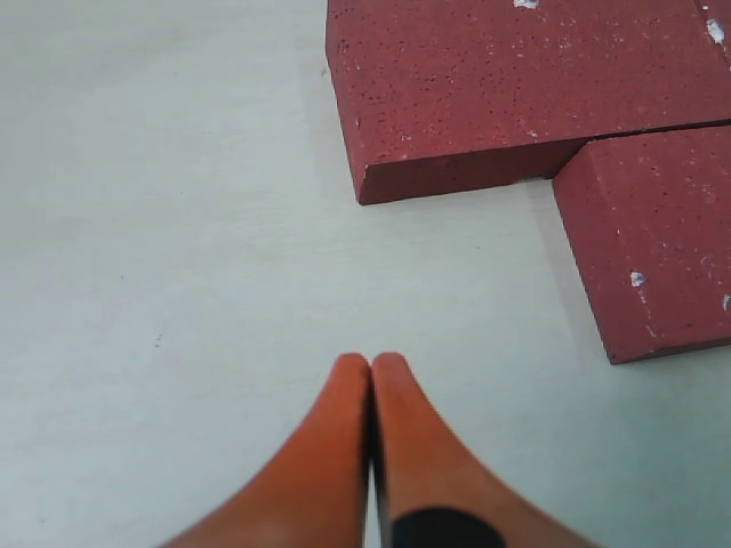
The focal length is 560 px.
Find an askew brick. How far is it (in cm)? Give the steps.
Position in the image: (643, 200)
Endpoints: (639, 136), (666, 353)
Apparent size = √((666 - 639)² + (353 - 136)²) = 219 px
Physical size ≈ 12.2 cm
Depth = focal length × physical size / apparent size = 560 × 12.2 / 219 = 31.2 cm
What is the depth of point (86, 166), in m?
0.332
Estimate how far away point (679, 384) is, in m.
0.323
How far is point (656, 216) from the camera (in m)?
0.303
